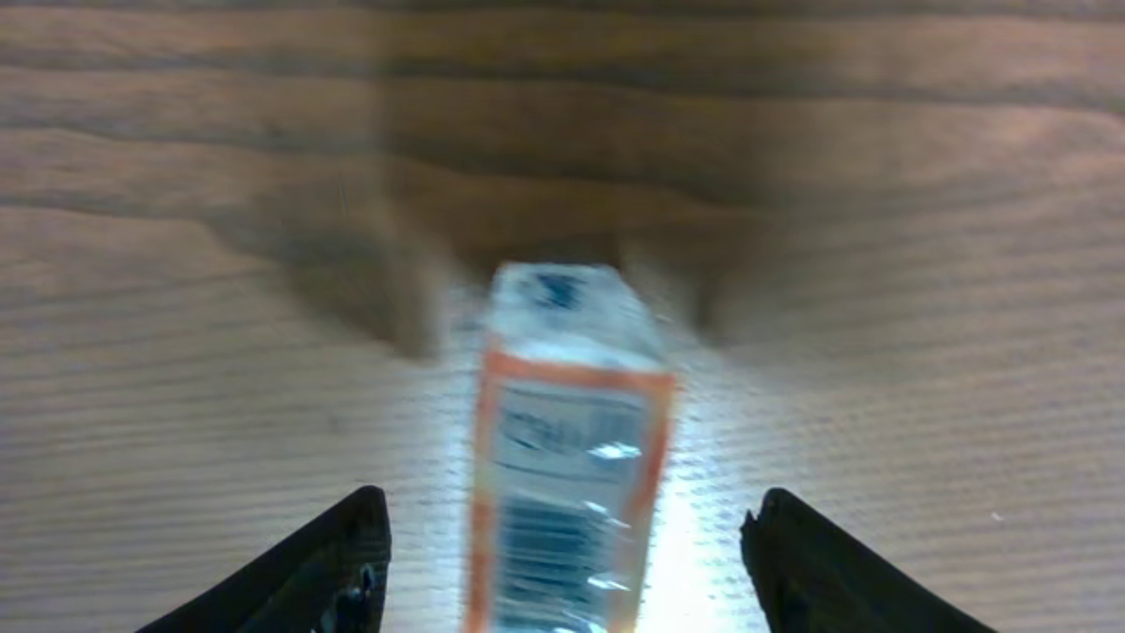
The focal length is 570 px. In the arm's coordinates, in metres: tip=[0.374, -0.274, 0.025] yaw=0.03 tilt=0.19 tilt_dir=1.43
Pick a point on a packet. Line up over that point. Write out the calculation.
Packet: at (575, 377)
Spot straight below the gripper: (558, 432)
Offset right in the picture ≈ 0.002 m
Offset up in the picture ≈ 0.024 m
Picture right, in the arm's axes = (cos(yaw), sin(yaw)) = (cos(0.03), sin(0.03)) = (1.000, 0.030)
Picture up, in the arm's axes = (-sin(yaw), cos(yaw)) = (-0.030, 1.000)
Move = offset right * picture right + offset up * picture up = 0.002 * (1.000, 0.030) + 0.024 * (-0.030, 1.000) = (0.001, 0.024) m
Goal = tip + move = (0.374, -0.274) + (0.001, 0.024) = (0.375, -0.250) m
Length of the move = sqrt(0.001^2 + 0.024^2) = 0.024 m
Lined up already (within 0.02 m)? 0.024 >= 0.02, so no
